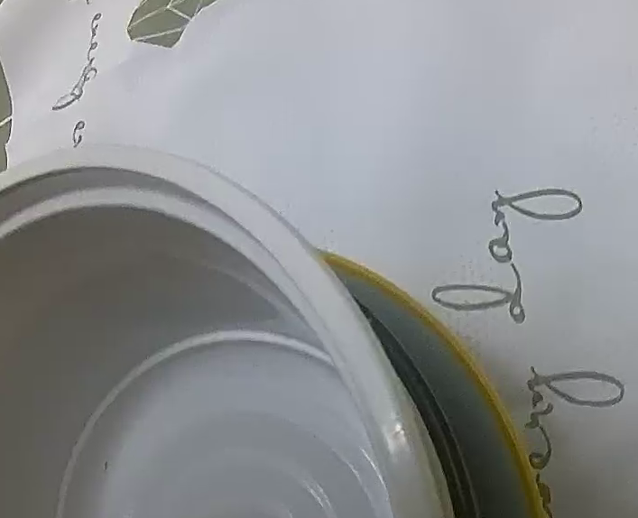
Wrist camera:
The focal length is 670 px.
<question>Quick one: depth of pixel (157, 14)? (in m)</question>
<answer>0.292m.</answer>
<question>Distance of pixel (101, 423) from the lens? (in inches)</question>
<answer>5.7in.</answer>
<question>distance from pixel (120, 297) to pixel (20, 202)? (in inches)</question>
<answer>1.2in.</answer>
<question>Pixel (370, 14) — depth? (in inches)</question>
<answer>8.8in.</answer>
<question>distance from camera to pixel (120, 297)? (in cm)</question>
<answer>13.1cm.</answer>
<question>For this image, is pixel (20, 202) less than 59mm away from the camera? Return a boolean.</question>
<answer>False</answer>
